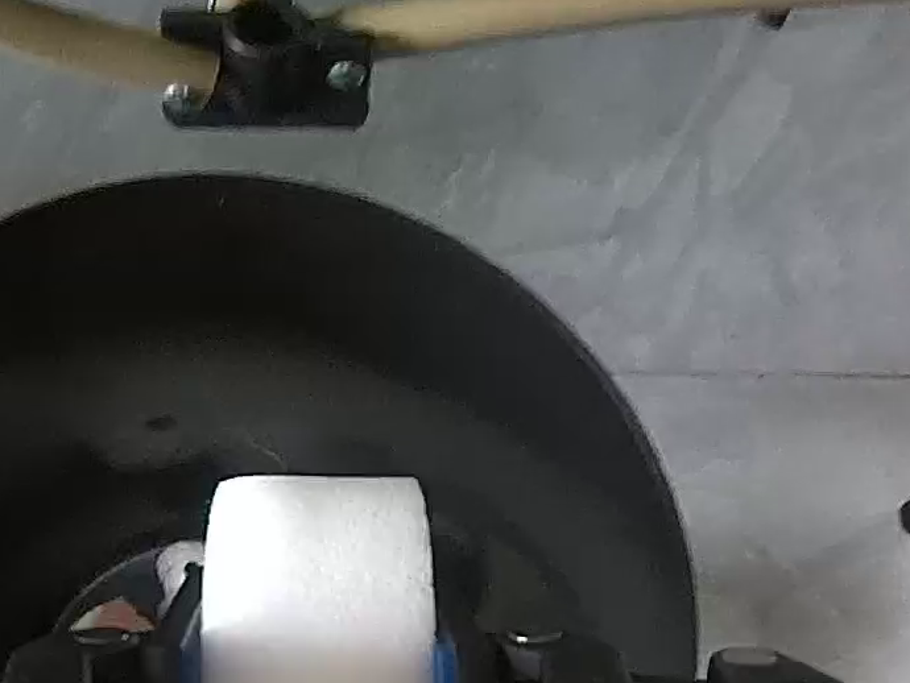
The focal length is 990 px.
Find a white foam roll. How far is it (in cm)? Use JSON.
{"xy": [315, 567], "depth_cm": 11.9}
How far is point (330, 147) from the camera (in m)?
0.612
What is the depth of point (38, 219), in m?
0.243
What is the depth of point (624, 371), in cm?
55.9
